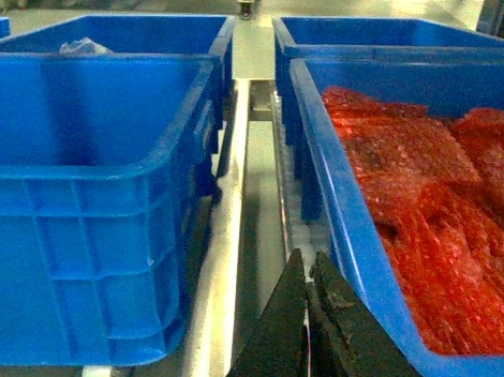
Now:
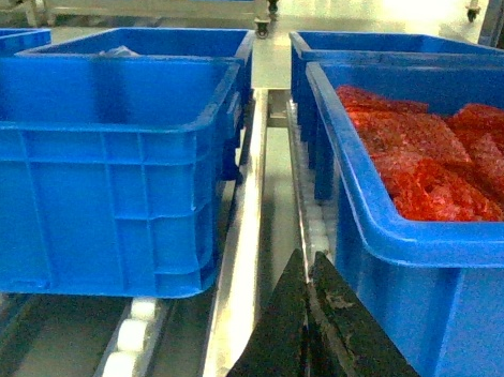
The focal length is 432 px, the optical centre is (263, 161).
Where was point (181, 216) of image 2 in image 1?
[136, 273]
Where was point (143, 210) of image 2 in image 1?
[86, 269]
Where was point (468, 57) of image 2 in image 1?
[470, 51]
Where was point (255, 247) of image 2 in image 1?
[234, 284]
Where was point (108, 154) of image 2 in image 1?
[35, 205]
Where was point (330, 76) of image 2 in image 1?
[317, 76]
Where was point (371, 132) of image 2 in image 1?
[365, 143]
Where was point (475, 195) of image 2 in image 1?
[490, 229]
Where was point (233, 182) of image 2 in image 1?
[209, 200]
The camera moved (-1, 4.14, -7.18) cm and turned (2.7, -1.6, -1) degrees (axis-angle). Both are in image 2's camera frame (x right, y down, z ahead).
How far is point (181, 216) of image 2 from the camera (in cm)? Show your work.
In image 1: (136, 273)
Lens distortion: small
Without the rotation = (136, 273) rotated by (-2.7, 1.6, 1) degrees = (145, 292)
Shift in y = 292 - 216 = 76 px
Pixels from centre = 292 - 161 = 131 px
Depth = (focal length * move down - pixels from centre * move ahead) / shift = (432 * 4.14 - 131 * (-7.18)) / 76 = (1788.48 - (-940.58)) / 76 = 2729.06 / 76 = 35.9 cm
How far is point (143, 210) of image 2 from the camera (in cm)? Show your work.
In image 1: (86, 269)
Lens distortion: small
Without the rotation = (86, 269) rotated by (-2.7, 1.6, 1) degrees = (96, 287)
Shift in y = 287 - 210 = 77 px
Pixels from centre = 287 - 161 = 126 px
Depth = (focal length * move down - pixels from centre * move ahead) / shift = (432 * 4.14 - 126 * (-7.18)) / 77 = (1788.48 - (-904.68)) / 77 = 2693.16 / 77 = 35.0 cm
